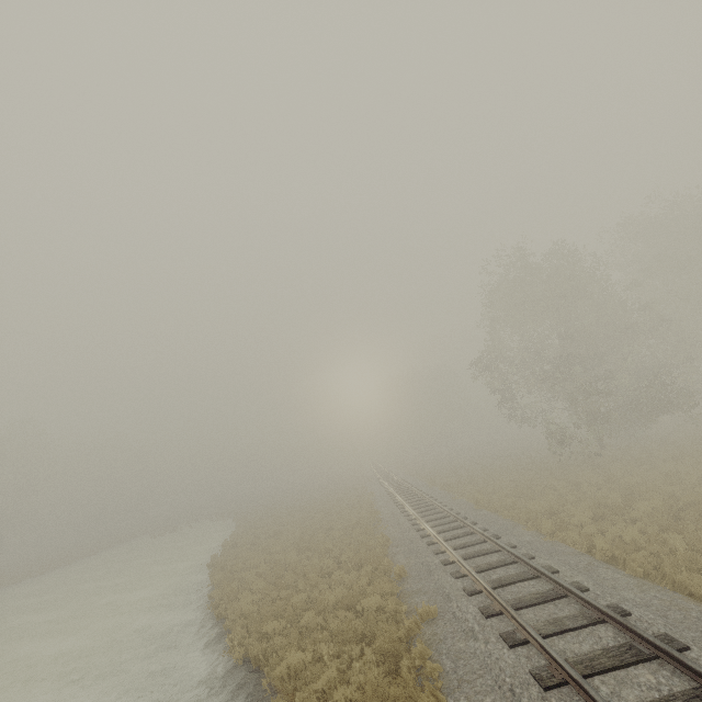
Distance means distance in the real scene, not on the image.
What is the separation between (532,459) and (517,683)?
2825cm

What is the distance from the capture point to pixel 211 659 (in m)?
10.5

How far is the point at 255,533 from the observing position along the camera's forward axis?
25.9 m

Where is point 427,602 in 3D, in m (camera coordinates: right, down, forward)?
(2.08, 6.86, 9.57)

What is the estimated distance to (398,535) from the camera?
659 inches

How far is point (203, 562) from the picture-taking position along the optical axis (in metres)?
24.1

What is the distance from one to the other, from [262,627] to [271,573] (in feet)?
18.1

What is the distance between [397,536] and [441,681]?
34.8ft

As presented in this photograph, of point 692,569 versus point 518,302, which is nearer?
point 692,569

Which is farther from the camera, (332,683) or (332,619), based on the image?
(332,619)

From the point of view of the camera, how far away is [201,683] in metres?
9.45

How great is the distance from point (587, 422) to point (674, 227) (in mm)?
16463

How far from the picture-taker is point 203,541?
33.8 metres

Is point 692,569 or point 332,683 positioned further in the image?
point 692,569

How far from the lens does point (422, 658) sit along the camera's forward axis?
7344mm

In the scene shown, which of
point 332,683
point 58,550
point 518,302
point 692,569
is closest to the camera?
point 332,683

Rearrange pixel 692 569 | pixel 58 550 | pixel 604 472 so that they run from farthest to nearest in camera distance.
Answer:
pixel 58 550 > pixel 604 472 > pixel 692 569

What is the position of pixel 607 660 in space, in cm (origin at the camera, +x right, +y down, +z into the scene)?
(420, 508, 575)
